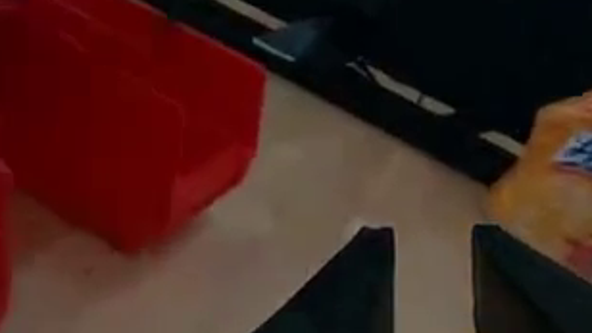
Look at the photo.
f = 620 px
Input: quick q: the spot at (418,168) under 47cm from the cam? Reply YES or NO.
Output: NO.
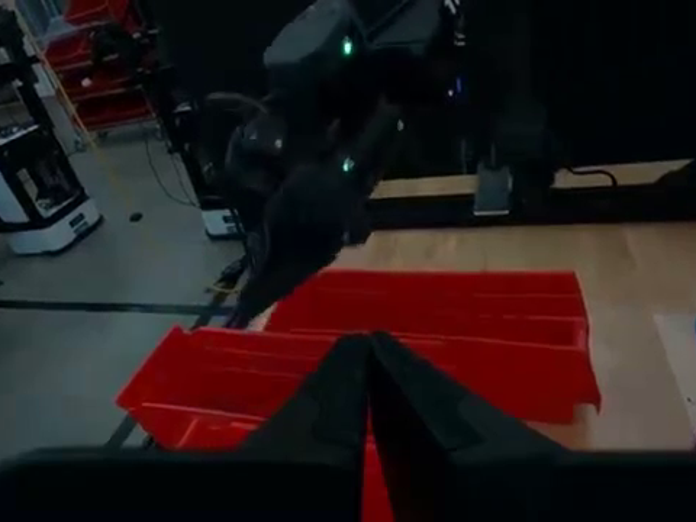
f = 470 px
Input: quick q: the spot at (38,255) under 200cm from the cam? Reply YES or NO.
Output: NO.
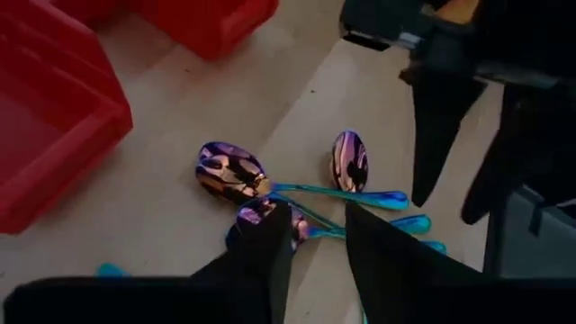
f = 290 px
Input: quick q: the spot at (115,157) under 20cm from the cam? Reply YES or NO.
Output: NO.
